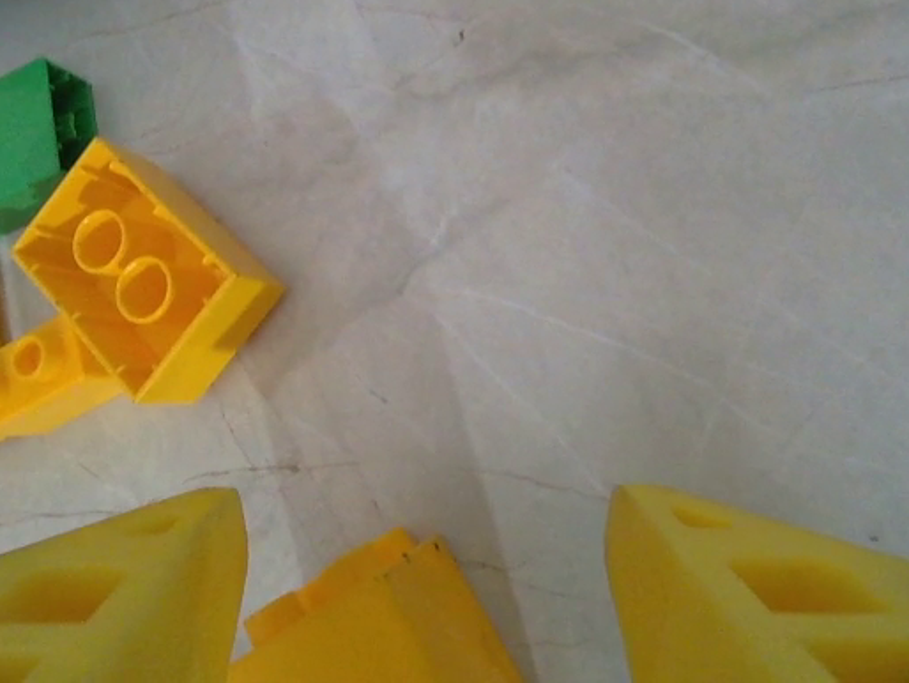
Prompt: What is the projected distance from the fingertips to the green brick at pixel x=6, y=142 along the approach direction?
A. 91 mm B. 29 mm C. 51 mm D. 161 mm
Response: A.

Prompt: Homework: in the wrist camera image, how far above or below the gripper axis is the green brick at pixel x=6, y=142?
A. 25 mm down B. 25 mm up
Response: B.

Prompt: Which way, and how far, should the hand shift sideways to be centered on the green brick at pixel x=6, y=142?
A. 98 mm right B. 98 mm left
Response: B.

